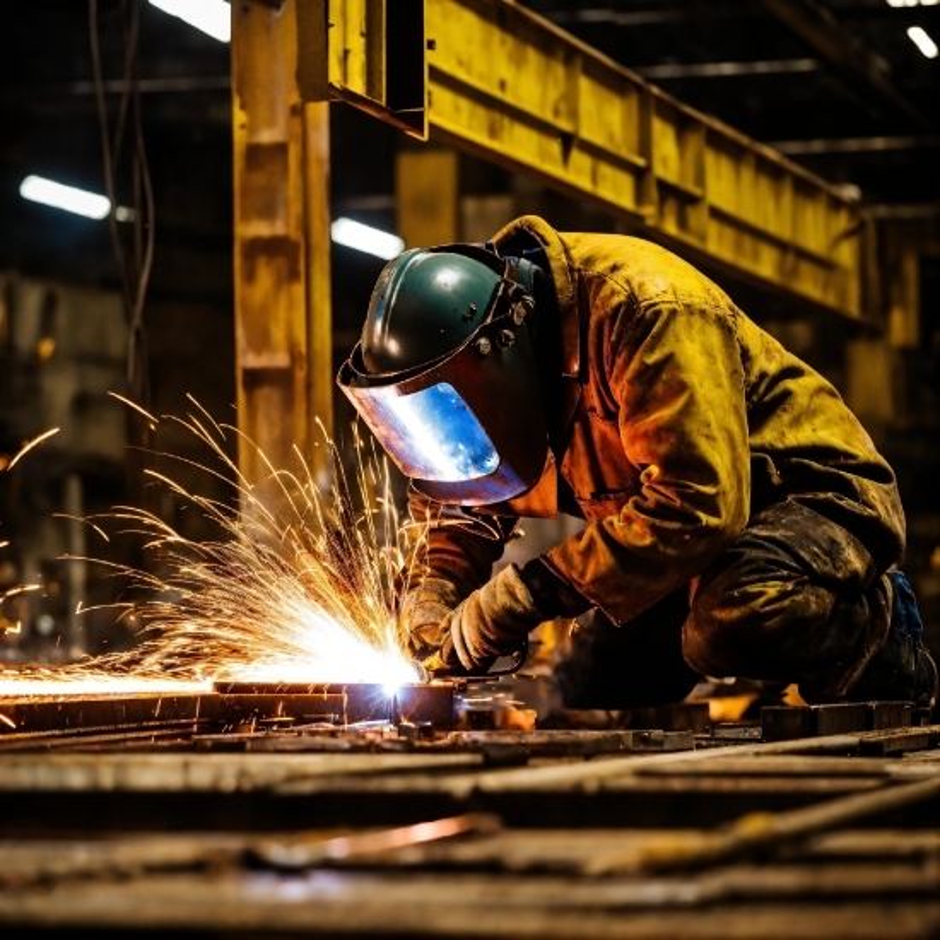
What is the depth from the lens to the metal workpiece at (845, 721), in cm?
367.8
